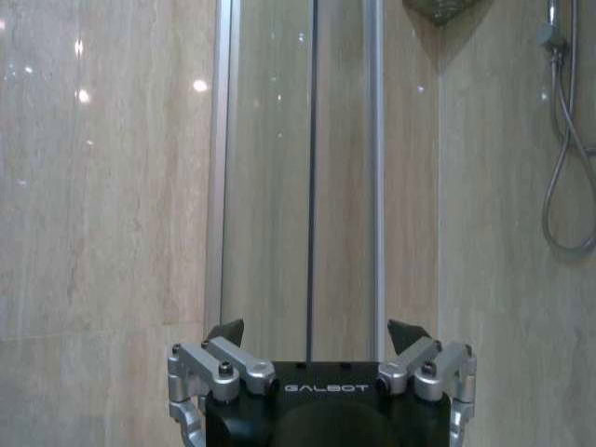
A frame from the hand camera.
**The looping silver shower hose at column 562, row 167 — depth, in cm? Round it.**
84

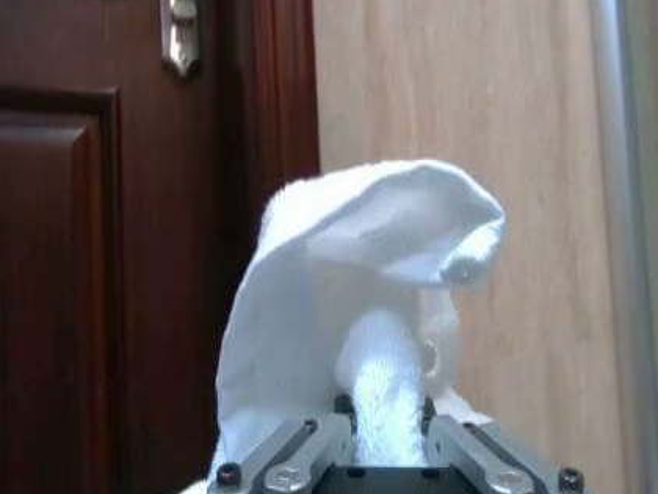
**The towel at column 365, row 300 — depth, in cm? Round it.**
20

